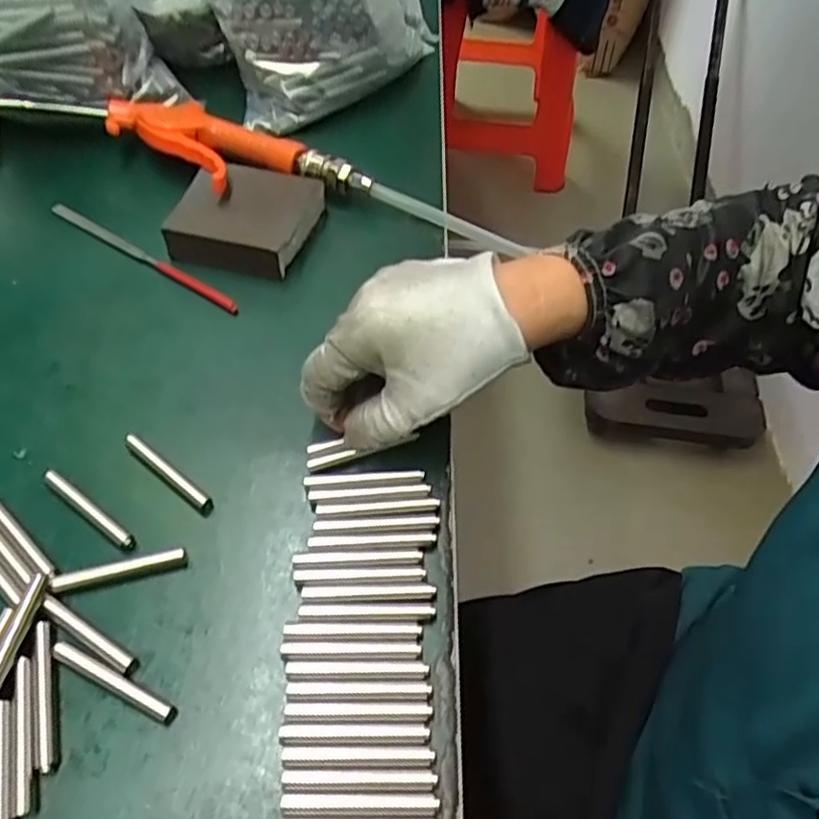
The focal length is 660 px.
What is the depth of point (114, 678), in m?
0.27
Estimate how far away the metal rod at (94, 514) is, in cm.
31.3
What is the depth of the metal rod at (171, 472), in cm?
32.5
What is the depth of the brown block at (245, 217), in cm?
40.9
